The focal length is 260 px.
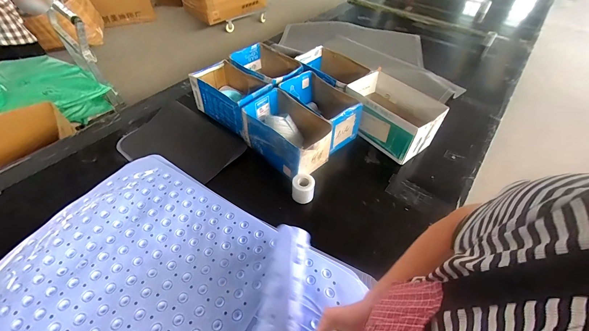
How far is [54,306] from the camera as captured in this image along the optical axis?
55.9cm

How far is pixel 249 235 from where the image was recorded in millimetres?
687

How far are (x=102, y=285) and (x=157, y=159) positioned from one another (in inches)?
15.55

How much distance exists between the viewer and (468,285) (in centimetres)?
24.4

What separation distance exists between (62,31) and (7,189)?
190.2 cm

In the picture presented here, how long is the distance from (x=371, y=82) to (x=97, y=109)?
2.083 m

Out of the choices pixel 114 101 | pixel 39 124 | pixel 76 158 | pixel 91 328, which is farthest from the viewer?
pixel 114 101

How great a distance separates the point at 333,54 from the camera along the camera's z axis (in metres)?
1.133

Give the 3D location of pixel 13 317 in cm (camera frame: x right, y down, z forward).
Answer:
(-58.7, 31.8, 54.7)

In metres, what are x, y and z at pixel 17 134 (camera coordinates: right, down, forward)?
(-1.571, -0.178, 1.484)

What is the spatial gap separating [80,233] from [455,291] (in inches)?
32.00

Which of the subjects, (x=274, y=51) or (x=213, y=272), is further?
(x=274, y=51)

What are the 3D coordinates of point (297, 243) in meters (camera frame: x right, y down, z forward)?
(0.008, 0.174, 0.585)

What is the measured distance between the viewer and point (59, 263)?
0.618 meters

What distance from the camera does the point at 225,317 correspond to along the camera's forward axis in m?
0.553

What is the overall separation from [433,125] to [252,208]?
2.155ft

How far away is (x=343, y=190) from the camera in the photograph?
802 millimetres

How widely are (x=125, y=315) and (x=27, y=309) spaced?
0.688ft

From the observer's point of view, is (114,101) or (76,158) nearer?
(76,158)

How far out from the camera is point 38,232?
68.3 cm

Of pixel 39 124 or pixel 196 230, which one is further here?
pixel 39 124

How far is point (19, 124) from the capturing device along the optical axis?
1.447 metres

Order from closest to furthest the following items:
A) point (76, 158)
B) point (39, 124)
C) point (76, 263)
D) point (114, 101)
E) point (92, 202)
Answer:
point (76, 263) → point (92, 202) → point (76, 158) → point (39, 124) → point (114, 101)
